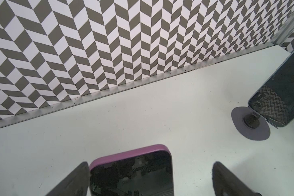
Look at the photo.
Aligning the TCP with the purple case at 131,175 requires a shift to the left.
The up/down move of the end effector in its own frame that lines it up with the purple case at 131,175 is 2.6 centimeters down.
